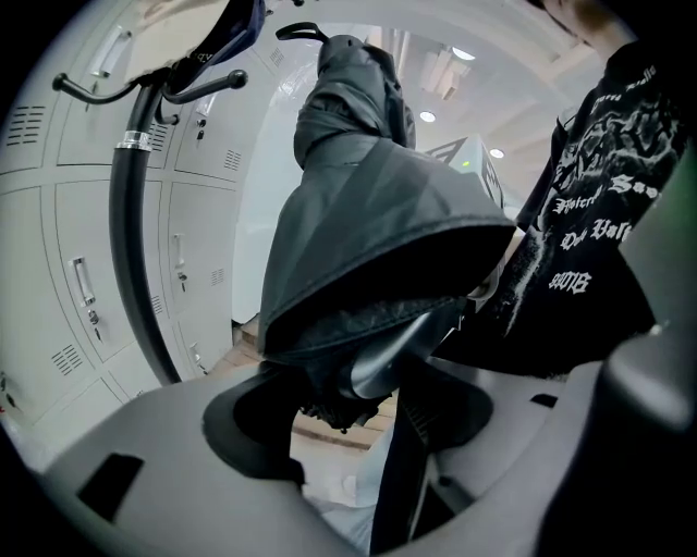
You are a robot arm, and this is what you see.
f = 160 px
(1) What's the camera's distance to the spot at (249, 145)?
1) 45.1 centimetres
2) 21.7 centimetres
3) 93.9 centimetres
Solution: 1
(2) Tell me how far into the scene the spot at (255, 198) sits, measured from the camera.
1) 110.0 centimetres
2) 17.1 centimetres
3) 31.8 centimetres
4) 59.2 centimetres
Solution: 4
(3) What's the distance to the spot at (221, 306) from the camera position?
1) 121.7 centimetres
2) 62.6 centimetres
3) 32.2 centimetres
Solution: 2
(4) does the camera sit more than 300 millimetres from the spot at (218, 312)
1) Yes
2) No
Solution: 1
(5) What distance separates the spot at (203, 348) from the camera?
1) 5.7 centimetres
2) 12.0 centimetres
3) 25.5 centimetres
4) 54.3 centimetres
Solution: 4
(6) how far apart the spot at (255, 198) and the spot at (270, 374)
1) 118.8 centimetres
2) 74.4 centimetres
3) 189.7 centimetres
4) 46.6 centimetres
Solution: 2
